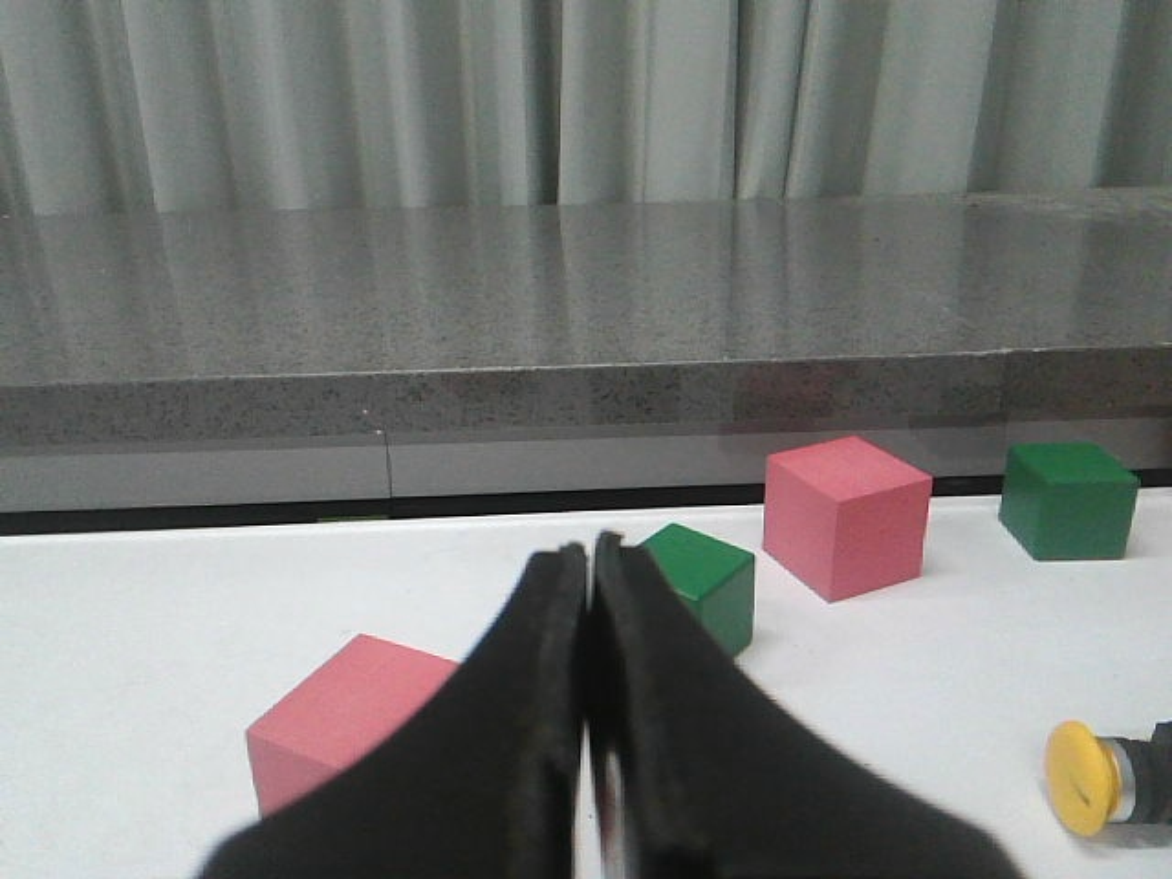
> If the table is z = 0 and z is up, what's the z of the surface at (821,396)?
about 7.1 centimetres
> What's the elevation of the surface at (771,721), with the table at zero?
about 21.9 centimetres
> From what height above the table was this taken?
about 27.2 centimetres
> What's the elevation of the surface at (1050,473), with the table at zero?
about 4.9 centimetres
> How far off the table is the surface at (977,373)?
about 8.3 centimetres
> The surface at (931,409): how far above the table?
about 6.0 centimetres
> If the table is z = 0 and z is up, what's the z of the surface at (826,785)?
about 22.1 centimetres
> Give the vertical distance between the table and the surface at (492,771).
about 22.2 centimetres
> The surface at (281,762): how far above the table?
about 5.3 centimetres
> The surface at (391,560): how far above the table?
about 0.0 centimetres
